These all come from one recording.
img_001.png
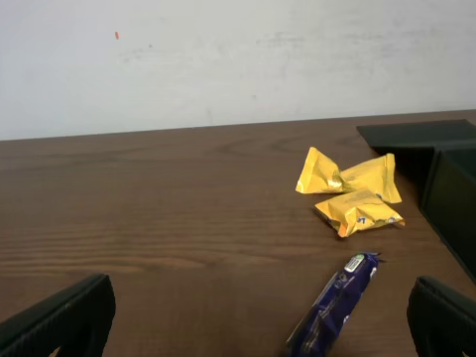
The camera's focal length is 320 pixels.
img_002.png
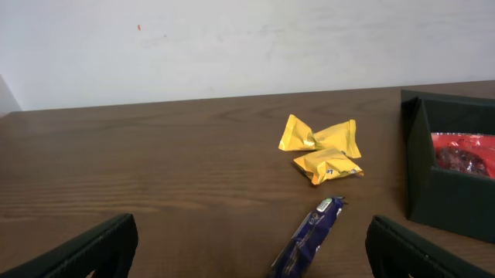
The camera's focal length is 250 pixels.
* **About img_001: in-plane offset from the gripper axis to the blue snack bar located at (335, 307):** right by 6.0 cm, then down by 12.6 cm
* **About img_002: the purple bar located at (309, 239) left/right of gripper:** right
